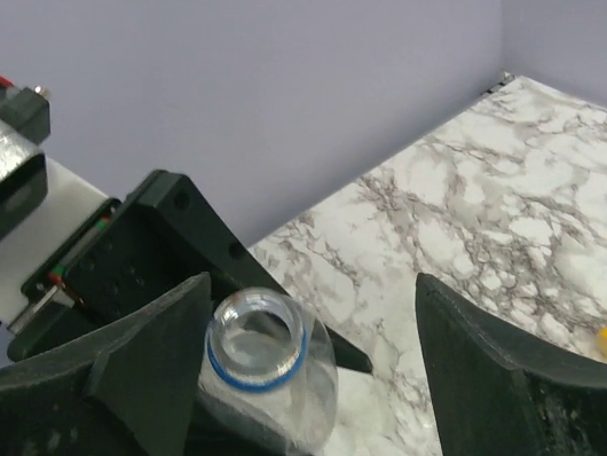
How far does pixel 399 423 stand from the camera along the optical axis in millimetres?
481

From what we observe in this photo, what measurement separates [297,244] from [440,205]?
0.226 meters

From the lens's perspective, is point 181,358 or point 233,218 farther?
point 233,218

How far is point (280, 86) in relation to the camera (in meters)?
0.643

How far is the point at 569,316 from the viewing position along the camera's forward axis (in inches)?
19.27

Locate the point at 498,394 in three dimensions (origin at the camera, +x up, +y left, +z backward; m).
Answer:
(-0.027, -0.032, -0.071)

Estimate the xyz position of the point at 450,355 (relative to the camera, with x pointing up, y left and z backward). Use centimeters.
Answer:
(-2.9, -3.4, -10.0)

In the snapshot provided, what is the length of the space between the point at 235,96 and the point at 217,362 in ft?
1.760

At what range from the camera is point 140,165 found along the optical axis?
0.612m

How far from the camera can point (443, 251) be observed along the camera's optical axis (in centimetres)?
60.4

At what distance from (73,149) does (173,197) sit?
45.3cm

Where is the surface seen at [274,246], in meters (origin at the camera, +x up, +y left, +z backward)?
(-0.030, 0.046, -0.717)

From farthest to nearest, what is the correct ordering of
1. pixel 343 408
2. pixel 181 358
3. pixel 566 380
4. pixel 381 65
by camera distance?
1. pixel 381 65
2. pixel 343 408
3. pixel 181 358
4. pixel 566 380

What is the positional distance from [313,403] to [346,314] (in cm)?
42.1

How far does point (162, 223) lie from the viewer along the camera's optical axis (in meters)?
0.183

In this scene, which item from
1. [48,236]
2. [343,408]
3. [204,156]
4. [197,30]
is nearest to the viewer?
[48,236]

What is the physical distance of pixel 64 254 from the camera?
0.174 metres

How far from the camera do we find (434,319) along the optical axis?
4.55 inches

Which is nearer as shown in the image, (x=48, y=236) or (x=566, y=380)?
(x=566, y=380)

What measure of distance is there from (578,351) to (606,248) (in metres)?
0.146

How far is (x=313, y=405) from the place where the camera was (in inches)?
6.98

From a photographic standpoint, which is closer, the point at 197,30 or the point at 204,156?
the point at 197,30

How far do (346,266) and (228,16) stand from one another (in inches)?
14.29
